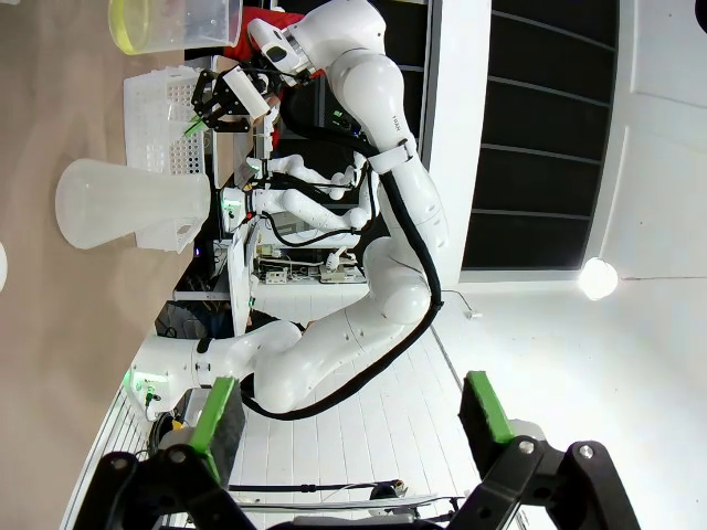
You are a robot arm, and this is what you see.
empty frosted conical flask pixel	column 130, row 204
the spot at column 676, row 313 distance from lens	3.5m
